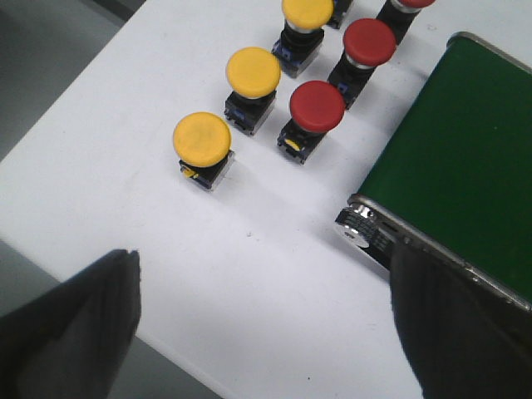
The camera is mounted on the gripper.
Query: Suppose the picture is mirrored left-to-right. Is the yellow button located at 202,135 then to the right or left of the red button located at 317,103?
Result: right
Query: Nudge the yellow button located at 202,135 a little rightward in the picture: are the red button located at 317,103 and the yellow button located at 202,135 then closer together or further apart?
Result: closer together
